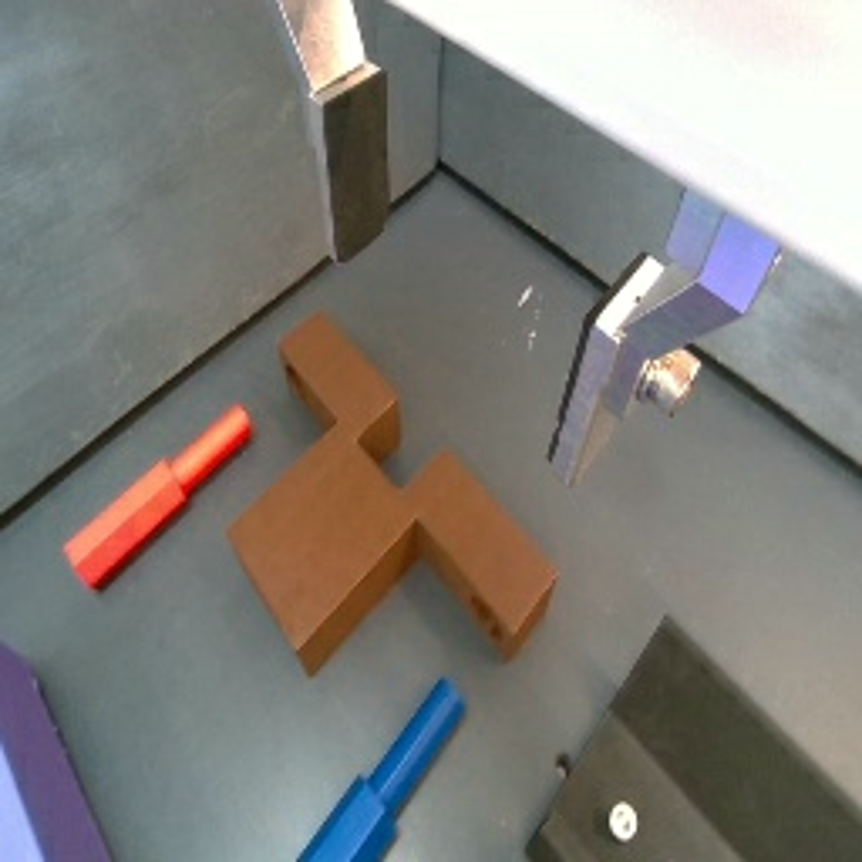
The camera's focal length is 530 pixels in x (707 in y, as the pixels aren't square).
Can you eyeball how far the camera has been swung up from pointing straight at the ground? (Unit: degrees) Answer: 37°.
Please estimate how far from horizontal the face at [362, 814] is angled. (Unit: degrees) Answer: 2°.
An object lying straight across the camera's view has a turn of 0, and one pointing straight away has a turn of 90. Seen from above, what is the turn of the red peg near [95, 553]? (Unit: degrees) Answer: 47°.
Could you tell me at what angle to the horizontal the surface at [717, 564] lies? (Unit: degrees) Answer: 0°.
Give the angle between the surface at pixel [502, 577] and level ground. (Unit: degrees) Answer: 1°.
